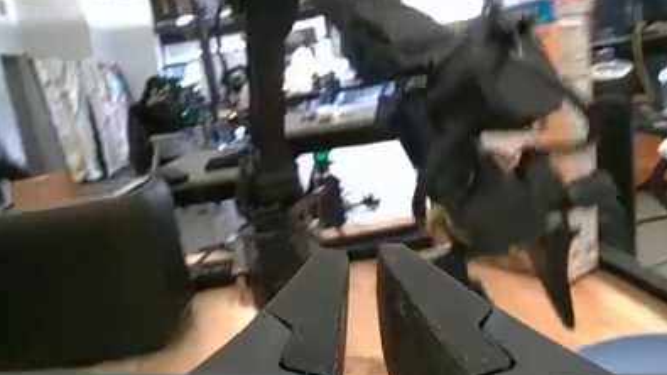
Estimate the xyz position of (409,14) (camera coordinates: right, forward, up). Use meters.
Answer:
(0.062, 0.447, 0.143)

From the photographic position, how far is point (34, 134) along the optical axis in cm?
545.4

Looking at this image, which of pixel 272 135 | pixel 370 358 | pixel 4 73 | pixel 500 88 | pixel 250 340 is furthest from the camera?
pixel 4 73

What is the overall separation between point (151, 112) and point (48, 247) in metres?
3.511

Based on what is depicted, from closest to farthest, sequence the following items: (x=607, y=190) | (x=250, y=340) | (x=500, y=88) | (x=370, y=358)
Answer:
1. (x=250, y=340)
2. (x=500, y=88)
3. (x=607, y=190)
4. (x=370, y=358)

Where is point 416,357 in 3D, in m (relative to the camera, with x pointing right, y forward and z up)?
(0.012, 0.084, -0.026)

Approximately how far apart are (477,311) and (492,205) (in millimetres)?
311

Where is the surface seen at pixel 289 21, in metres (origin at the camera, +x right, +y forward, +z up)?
(-0.051, 0.618, 0.191)

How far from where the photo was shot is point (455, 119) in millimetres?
374

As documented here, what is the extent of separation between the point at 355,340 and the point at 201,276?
0.955ft

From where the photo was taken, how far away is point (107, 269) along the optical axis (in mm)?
563

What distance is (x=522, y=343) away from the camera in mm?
67

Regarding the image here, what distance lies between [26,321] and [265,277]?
276mm

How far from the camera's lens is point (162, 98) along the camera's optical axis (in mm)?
3869

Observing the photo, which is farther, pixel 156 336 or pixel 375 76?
pixel 156 336

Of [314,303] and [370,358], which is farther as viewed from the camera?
[370,358]

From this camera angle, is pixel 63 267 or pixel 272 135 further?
pixel 272 135

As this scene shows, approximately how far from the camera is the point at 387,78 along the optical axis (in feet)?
1.341

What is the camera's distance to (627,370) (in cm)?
42.8

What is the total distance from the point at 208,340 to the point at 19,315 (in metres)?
0.199

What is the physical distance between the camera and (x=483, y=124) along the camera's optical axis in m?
0.362

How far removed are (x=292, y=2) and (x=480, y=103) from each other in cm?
32.8

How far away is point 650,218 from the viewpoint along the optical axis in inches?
123.30
